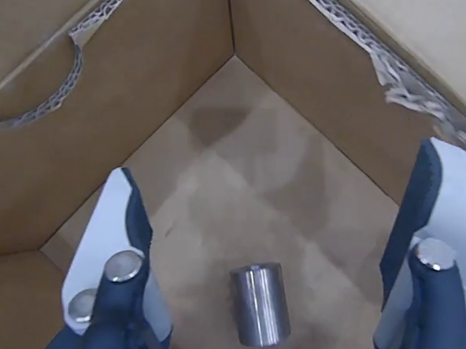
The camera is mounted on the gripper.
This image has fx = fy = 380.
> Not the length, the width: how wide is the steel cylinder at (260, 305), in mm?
36 mm
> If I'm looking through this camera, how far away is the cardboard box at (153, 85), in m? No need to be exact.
0.24 m
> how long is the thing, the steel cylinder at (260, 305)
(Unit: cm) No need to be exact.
5 cm
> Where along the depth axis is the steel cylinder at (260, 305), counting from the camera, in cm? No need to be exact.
25 cm
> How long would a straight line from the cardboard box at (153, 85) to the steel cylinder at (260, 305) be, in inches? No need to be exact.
6 in
